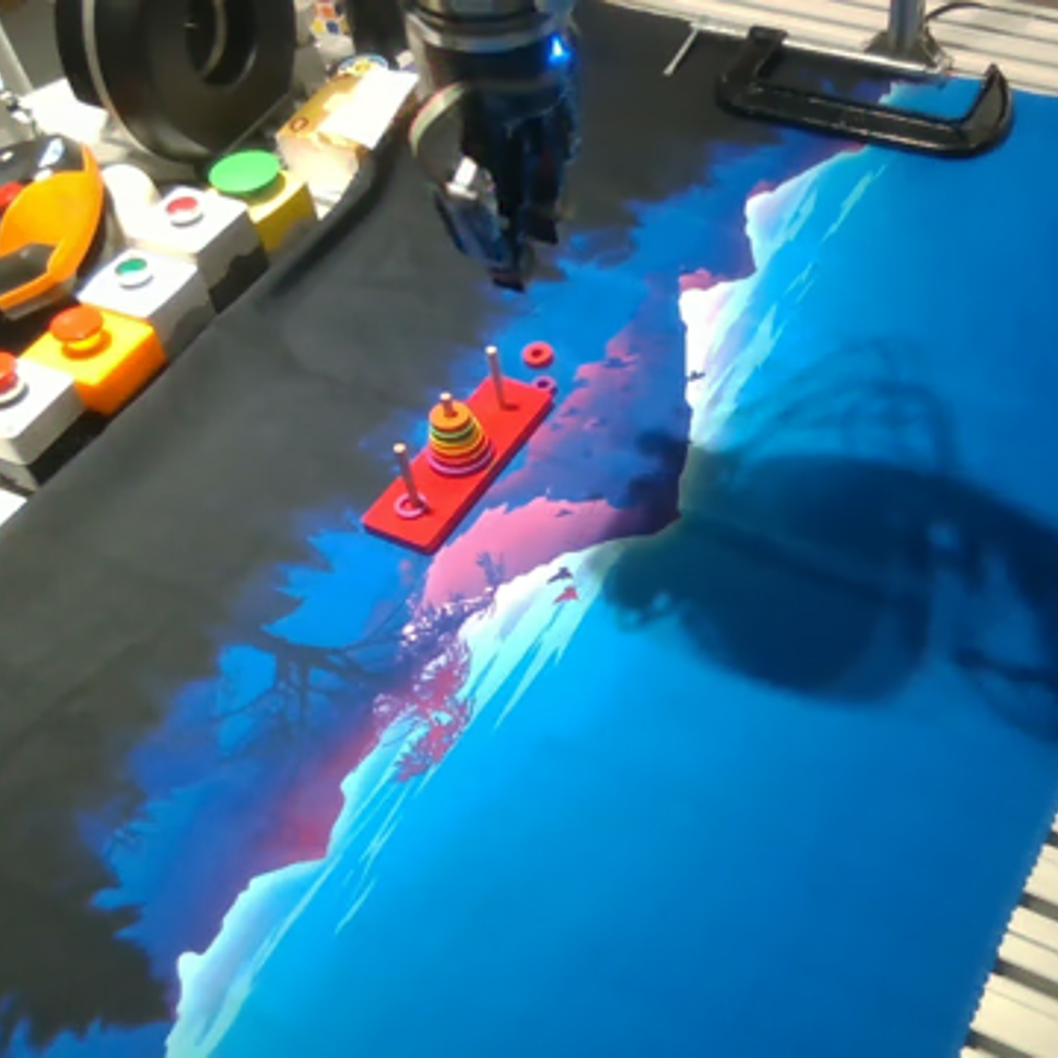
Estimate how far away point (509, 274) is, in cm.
82.0
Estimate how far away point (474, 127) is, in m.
0.73
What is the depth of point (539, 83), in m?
0.72
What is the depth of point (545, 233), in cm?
86.4
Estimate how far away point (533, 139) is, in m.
0.78
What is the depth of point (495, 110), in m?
0.72
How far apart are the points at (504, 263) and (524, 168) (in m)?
0.06
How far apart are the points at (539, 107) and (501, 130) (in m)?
0.02
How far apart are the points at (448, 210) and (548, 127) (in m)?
0.08
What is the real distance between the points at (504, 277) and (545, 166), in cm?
7.1
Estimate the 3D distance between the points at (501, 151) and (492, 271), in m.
0.09
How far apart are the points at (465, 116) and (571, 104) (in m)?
0.10
